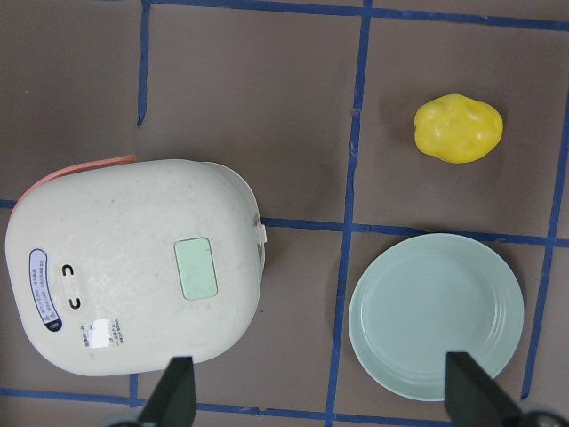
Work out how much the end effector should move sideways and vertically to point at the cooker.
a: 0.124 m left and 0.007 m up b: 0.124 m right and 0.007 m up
a
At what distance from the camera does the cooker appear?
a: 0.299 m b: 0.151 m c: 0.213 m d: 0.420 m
a
